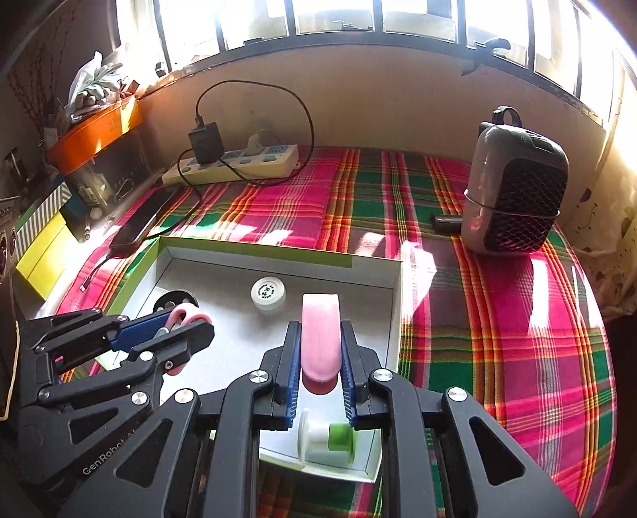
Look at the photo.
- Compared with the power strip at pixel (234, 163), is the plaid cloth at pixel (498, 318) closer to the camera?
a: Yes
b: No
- a: Yes
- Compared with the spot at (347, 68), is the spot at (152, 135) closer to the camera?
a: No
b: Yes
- a: No
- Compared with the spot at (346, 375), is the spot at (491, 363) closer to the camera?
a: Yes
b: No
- b: No
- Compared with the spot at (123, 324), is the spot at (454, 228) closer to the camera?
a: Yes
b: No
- b: No
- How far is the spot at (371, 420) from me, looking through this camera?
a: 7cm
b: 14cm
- a: 7cm
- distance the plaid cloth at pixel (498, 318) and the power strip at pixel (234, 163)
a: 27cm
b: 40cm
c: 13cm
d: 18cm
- b: 40cm
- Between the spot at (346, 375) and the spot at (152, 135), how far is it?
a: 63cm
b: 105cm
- a: 63cm
